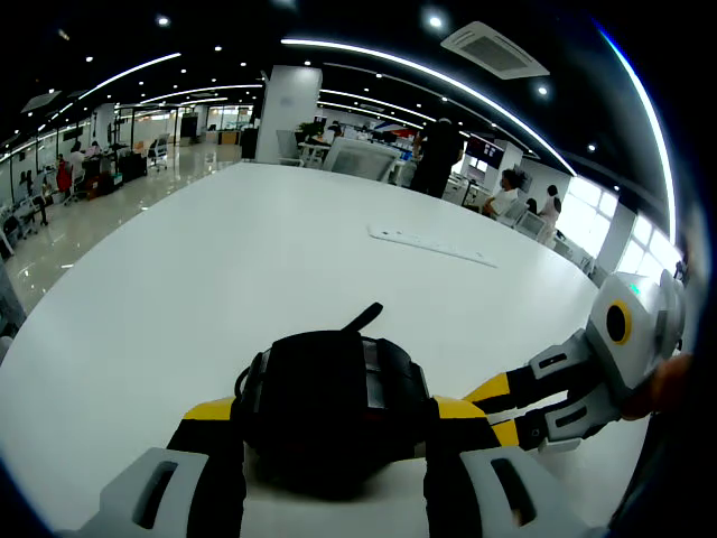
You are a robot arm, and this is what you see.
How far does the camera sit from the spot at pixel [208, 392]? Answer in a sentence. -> The camera sees the spot at pixel [208, 392] at a depth of 0.13 meters.
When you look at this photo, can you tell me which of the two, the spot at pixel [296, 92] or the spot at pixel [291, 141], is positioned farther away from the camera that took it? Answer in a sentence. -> Comparing the spot at pixel [291, 141] and the spot at pixel [296, 92], the more distant object is the spot at pixel [296, 92].
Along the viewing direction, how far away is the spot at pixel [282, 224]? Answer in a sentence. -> As far as I can tell, the spot at pixel [282, 224] is 0.35 meters from the camera.
